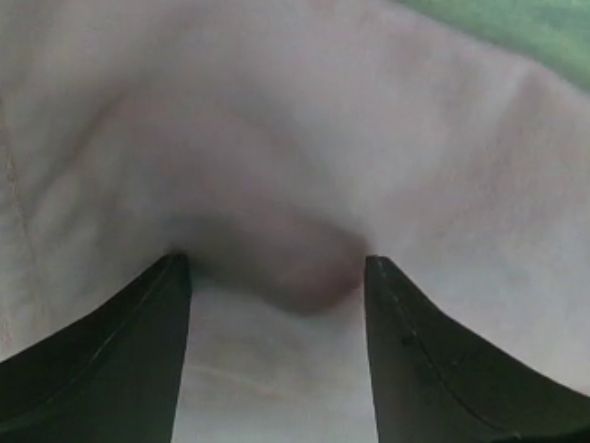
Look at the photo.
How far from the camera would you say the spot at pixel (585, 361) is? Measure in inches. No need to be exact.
The camera is 7 inches from the spot at pixel (585, 361).
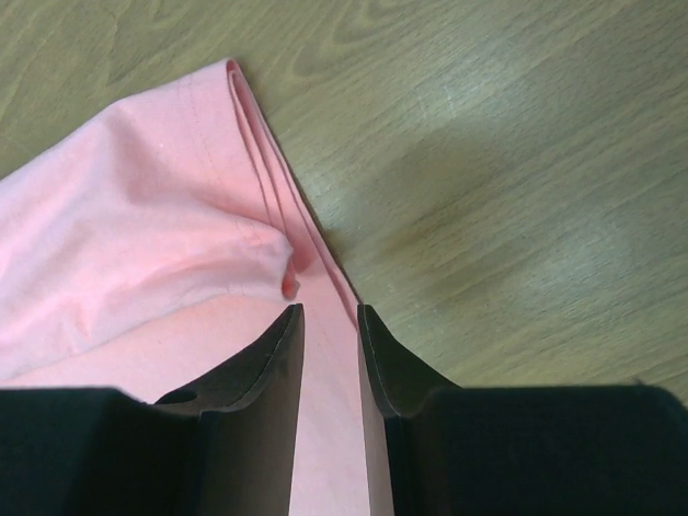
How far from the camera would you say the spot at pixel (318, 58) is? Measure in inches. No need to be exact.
The camera is 8 inches from the spot at pixel (318, 58).
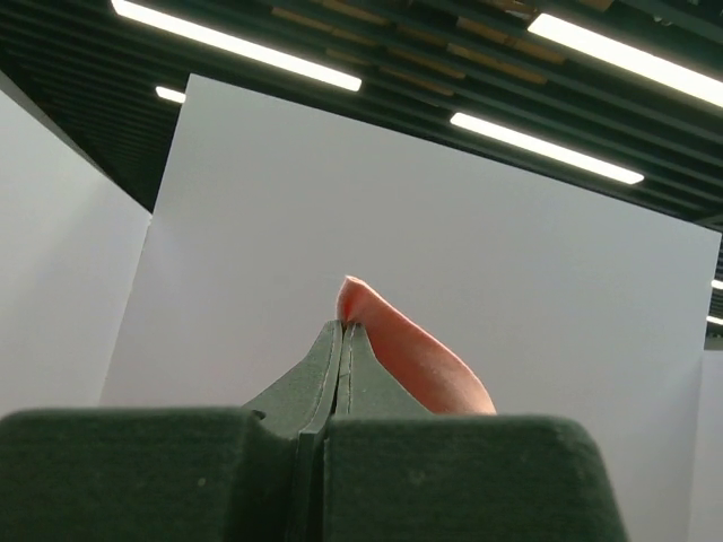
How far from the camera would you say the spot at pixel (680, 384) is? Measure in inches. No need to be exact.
The camera is 37 inches from the spot at pixel (680, 384).
